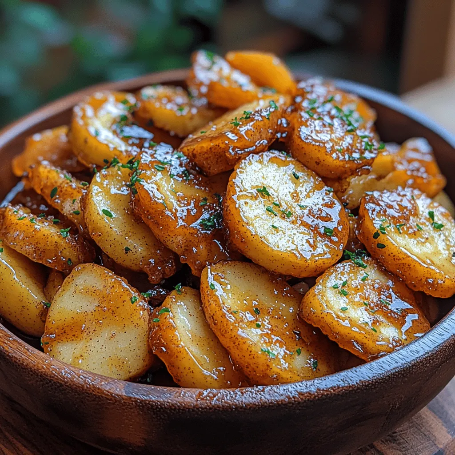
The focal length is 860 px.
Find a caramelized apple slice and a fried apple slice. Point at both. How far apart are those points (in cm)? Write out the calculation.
Caramelized apple slice: pixel (363, 308), depth ≈ 32.0 cm
Fried apple slice: pixel (263, 325), depth ≈ 31.2 cm
Gap in the image plane ≈ 3.8 cm
Depth gap = 32.0 − 31.2 = 0.8 cm
Straight-line distance = √(gap in the image plane² + depth gap²) = √(3.8² + 0.8²) = 3.9 cm
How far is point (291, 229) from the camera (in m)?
0.326
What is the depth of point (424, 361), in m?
0.298
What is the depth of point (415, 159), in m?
0.401
